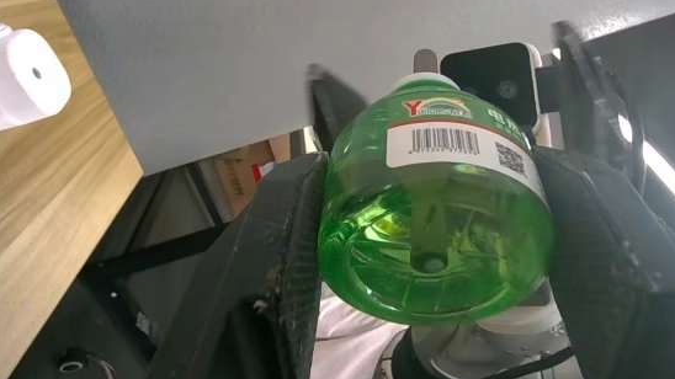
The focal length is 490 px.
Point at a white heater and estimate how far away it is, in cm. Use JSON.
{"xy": [27, 76], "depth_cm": 30.9}
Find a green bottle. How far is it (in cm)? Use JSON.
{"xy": [436, 209], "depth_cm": 7.8}
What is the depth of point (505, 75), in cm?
20.9
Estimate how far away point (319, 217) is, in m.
0.085
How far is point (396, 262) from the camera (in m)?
0.085
